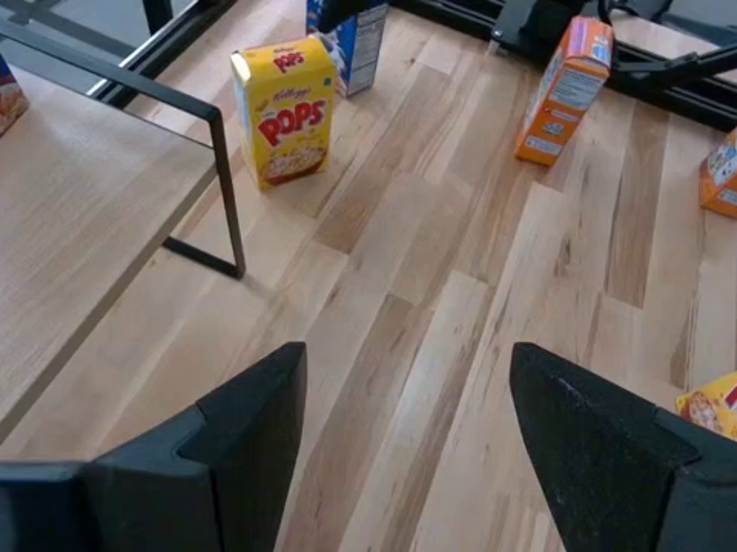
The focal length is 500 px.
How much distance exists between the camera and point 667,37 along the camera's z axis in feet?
2.278

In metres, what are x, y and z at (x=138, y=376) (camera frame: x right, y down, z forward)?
(-0.172, 0.075, 0.371)

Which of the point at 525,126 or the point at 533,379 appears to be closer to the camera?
the point at 533,379

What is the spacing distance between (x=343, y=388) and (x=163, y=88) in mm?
241

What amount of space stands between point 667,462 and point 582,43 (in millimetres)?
474

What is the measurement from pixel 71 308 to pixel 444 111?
44.4 centimetres

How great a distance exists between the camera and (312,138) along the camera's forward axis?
448 millimetres

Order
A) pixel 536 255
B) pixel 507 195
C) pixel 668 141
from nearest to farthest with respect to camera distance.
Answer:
pixel 536 255 → pixel 507 195 → pixel 668 141

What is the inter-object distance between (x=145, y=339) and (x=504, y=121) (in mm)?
437

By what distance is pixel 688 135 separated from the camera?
59.6 centimetres

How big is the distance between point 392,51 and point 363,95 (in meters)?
0.092

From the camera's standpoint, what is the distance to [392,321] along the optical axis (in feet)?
1.382

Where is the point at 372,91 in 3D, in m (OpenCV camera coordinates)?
(0.004, -0.209, 0.564)

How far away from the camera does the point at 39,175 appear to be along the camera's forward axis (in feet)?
0.895

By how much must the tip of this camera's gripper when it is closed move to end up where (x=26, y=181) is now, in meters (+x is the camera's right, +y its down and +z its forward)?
(-0.197, -0.071, 0.160)

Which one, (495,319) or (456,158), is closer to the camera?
(495,319)

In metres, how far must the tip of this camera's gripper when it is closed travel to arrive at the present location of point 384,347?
0.301

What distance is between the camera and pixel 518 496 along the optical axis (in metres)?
0.362

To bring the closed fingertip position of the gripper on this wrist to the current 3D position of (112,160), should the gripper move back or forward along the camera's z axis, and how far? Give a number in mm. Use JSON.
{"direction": "forward", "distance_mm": 175}

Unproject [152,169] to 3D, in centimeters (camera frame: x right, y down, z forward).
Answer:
(-12.4, -6.1, 28.5)

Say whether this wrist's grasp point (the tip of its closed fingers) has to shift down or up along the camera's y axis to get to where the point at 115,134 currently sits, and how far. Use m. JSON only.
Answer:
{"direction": "up", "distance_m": 0.104}

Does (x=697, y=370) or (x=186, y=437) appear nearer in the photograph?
(x=186, y=437)

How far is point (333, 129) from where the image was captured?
525 millimetres

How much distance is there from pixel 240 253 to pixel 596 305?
0.320m

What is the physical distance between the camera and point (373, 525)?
0.341m

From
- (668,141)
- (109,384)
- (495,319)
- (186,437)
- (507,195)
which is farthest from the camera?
(668,141)

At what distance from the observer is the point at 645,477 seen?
6.3cm
